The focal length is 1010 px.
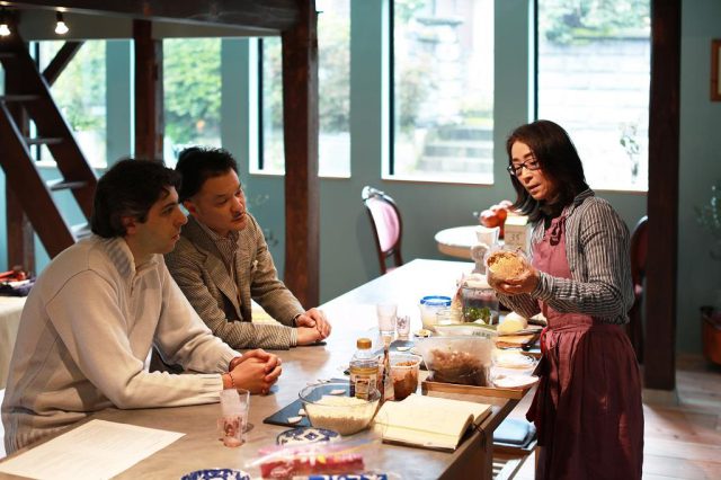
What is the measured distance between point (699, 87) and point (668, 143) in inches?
50.8

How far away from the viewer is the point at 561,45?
6.98 meters

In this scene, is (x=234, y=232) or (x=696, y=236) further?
(x=696, y=236)

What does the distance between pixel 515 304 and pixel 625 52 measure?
4.09 meters

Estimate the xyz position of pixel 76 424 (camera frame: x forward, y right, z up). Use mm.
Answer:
(2420, -683, -442)

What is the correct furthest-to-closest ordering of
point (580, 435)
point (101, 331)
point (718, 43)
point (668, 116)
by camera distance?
point (718, 43) → point (668, 116) → point (580, 435) → point (101, 331)

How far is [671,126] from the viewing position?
17.3 feet

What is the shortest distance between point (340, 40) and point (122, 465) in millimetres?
5841

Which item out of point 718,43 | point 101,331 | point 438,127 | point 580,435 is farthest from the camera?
point 438,127

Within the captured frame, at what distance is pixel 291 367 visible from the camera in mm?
2957

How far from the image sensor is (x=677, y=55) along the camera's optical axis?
5.27m

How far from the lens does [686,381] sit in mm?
6012

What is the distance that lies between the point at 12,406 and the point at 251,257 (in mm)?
1024

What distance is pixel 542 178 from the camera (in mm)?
3039

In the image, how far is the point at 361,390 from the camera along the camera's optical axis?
8.12 feet

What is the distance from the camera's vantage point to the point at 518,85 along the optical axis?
690 centimetres

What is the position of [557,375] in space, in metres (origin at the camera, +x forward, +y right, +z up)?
(3.14, 0.61, -0.42)

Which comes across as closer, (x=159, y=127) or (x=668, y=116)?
(x=668, y=116)

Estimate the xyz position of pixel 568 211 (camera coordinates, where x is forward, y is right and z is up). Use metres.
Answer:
(3.05, 0.63, 0.09)

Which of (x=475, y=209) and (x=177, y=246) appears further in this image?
(x=475, y=209)

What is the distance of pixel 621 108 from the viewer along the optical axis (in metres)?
6.91

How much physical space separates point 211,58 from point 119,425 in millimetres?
6072

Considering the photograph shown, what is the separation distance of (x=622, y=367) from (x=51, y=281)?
5.54 feet
